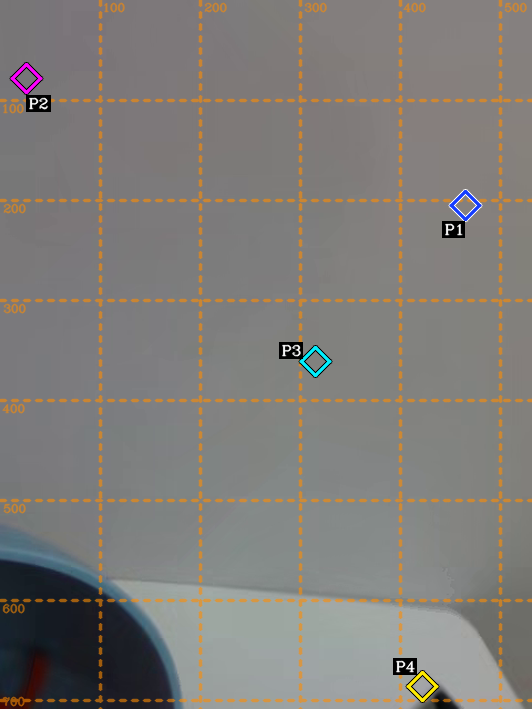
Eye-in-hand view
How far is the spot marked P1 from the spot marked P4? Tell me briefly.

39.0cm or so.

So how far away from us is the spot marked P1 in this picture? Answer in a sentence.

That's 37.9cm.

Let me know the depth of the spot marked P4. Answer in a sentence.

That's 54.8cm.

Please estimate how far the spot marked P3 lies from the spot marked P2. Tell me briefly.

Close to 22.5cm.

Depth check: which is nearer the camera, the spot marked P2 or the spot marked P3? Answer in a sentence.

It's the spot marked P2.

